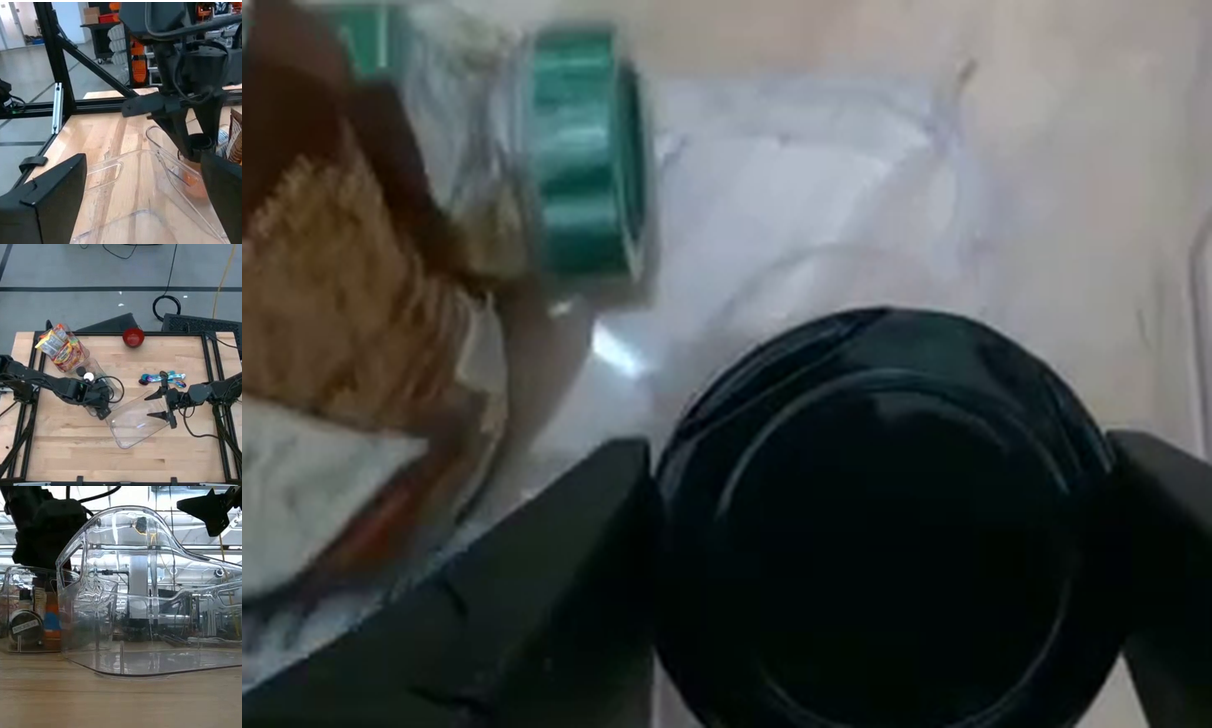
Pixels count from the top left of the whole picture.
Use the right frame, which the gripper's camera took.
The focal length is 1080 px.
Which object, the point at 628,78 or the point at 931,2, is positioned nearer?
the point at 628,78

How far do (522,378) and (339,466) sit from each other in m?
0.07

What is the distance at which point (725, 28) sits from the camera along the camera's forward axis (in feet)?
0.68

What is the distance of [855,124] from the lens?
0.679ft

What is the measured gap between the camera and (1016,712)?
94 millimetres

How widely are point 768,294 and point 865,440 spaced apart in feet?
0.38

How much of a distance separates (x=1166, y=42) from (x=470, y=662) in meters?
0.19

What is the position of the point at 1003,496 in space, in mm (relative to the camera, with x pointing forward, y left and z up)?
(93, -24, -11)

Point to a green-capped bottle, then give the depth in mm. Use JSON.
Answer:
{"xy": [582, 157], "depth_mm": 162}

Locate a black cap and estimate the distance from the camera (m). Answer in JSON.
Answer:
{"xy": [898, 547], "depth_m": 0.094}

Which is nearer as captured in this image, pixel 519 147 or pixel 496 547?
pixel 496 547

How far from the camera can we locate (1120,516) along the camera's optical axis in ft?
0.31

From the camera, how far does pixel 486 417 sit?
0.543 feet

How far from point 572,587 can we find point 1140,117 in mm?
172

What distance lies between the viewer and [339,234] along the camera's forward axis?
0.10 metres

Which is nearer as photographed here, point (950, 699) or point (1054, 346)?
point (950, 699)

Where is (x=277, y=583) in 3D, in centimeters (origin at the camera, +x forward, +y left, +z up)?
(13.7, 5.5, -2.7)

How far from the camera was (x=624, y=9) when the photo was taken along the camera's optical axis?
0.682 feet

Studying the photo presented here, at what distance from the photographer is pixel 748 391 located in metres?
0.10
